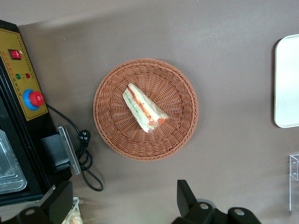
the basket at [111, 130] - width (inches):
11
the sandwich at [144, 108] depth (from camera) (inches):
18
estimated 3D distance, the sandwich at [144, 108] to the basket at [111, 130] (inches):
6
